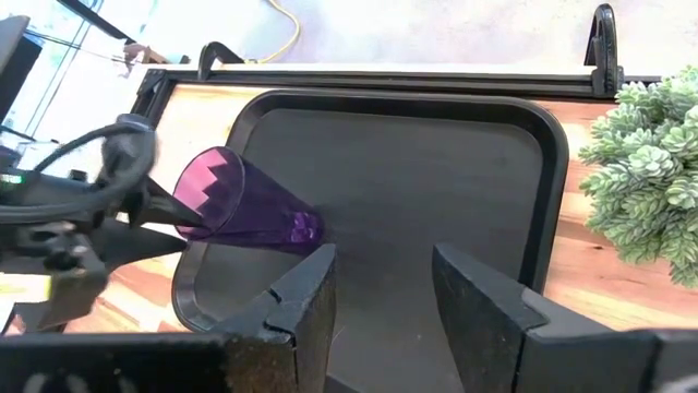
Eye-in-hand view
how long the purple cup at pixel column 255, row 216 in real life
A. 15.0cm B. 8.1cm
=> A
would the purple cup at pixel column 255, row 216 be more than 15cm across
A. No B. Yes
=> A
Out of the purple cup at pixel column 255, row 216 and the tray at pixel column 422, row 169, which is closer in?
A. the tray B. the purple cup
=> B
